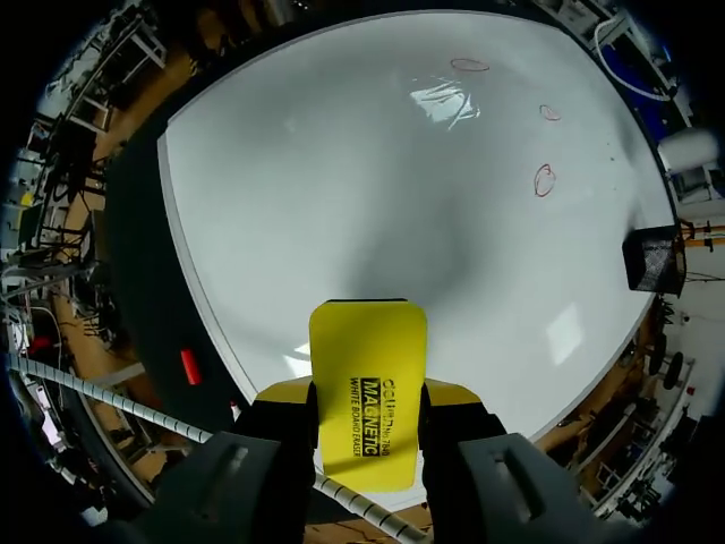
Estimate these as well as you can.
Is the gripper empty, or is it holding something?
Holding something

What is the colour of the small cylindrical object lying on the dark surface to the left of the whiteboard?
The small cylindrical object is red.

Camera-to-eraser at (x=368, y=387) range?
87 millimetres

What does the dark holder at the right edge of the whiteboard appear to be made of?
Black mesh, possibly metal

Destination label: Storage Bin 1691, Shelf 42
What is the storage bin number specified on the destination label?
The storage bin number specified is 1691.

